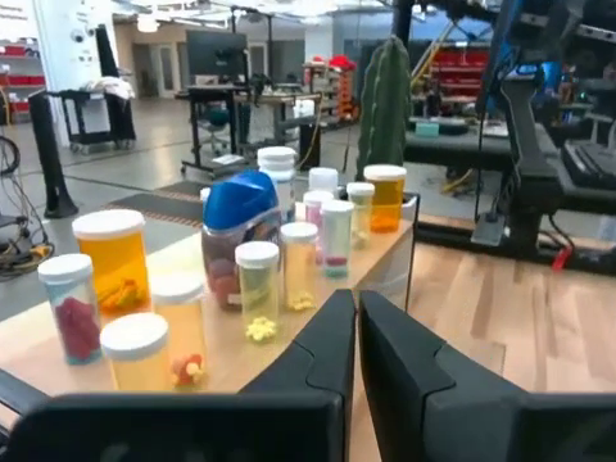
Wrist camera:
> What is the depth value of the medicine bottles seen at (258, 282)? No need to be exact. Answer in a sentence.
It's about 267 millimetres away.
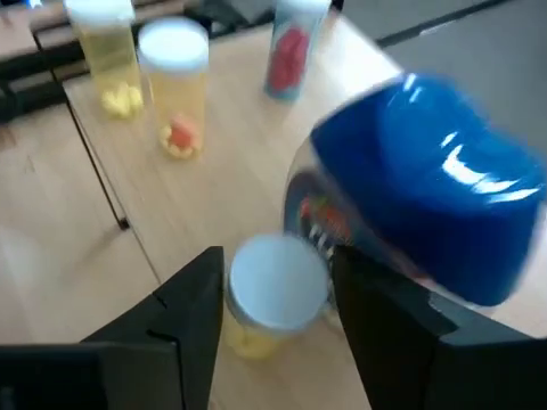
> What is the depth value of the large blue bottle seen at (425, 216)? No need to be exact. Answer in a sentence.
It's about 86 millimetres away.
